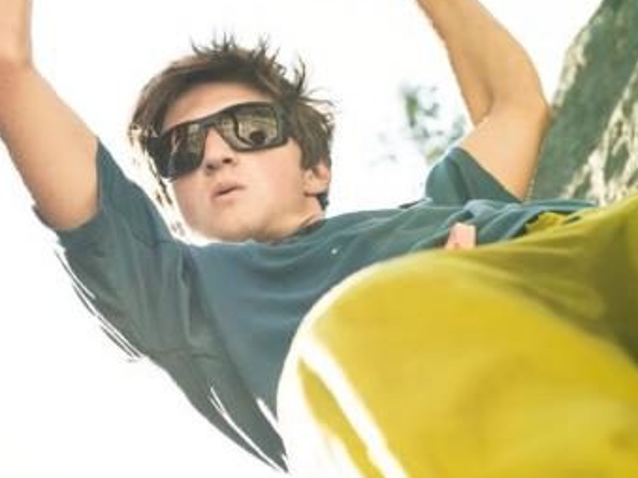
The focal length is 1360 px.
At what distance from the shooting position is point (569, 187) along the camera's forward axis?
5889 millimetres

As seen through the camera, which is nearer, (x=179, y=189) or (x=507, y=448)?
(x=507, y=448)

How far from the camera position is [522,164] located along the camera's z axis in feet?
12.2

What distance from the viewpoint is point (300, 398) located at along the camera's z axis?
4.62ft

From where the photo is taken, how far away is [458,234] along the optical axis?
2.60m

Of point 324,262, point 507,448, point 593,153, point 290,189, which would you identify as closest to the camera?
point 507,448

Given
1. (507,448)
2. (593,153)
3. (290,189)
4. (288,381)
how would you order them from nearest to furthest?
(507,448), (288,381), (290,189), (593,153)

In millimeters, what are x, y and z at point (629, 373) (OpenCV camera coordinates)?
(289, 126, 1280)

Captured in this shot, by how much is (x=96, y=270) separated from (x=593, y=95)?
3.57m

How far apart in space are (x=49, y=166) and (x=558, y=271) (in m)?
1.38

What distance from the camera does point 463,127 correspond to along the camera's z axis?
247 inches

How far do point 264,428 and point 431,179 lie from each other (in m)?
0.98

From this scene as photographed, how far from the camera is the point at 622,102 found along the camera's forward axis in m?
5.40

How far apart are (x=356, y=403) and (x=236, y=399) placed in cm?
162

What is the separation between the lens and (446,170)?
11.7ft

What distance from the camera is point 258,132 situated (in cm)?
352

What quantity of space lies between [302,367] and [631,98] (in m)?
4.14

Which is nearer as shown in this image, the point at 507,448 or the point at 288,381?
the point at 507,448

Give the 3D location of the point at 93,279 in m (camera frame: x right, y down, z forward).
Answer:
(-0.50, 0.09, 2.96)

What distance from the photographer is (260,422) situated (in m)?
2.86

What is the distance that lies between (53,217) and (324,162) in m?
1.12

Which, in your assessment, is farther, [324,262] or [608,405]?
[324,262]

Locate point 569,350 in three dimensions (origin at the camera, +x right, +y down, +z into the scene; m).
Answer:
(0.24, 0.11, 1.31)
